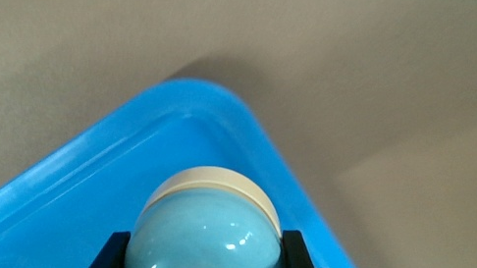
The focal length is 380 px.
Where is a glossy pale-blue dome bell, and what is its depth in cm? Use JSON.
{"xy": [205, 248], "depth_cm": 12.0}
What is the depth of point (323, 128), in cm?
21.5
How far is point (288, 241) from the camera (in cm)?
14.3
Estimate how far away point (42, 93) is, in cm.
19.8
